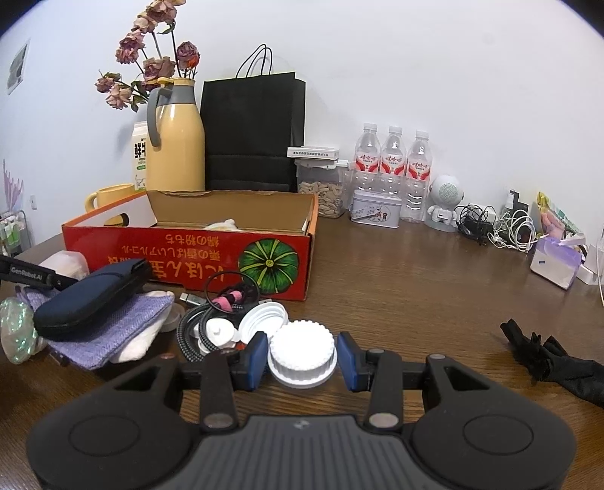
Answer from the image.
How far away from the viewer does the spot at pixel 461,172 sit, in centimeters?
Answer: roughly 59.4 centimeters
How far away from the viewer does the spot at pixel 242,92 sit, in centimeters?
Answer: roughly 54.7 centimeters
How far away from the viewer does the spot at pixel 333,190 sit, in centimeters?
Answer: roughly 57.1 centimeters
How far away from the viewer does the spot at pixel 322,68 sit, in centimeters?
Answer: roughly 56.9 centimeters
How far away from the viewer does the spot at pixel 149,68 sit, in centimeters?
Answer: roughly 44.6 centimeters
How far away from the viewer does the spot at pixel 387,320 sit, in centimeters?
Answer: roughly 26.2 centimeters
